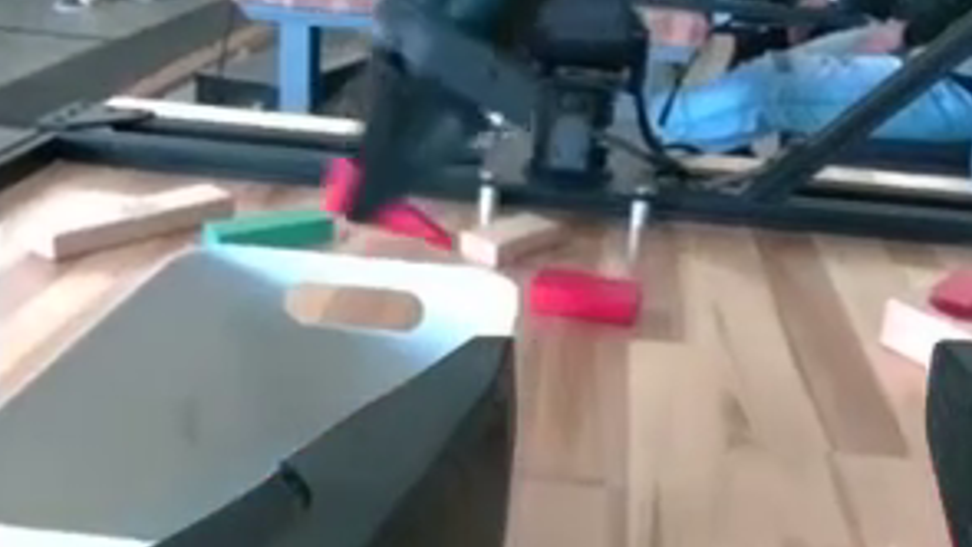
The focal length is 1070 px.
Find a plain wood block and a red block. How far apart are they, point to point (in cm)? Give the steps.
Plain wood block: pixel (169, 212), depth ≈ 66.2 cm
Red block: pixel (574, 294), depth ≈ 60.5 cm
Gap across the image ≈ 26.0 cm
Depth gap = 66.2 − 60.5 = 5.7 cm
Straight-line distance = √(gap across the image² + depth gap²) = √(26.0² + 5.7²) = 26.6 cm
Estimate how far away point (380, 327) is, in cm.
46.1
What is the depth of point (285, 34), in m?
1.883
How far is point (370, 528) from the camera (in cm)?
6.6
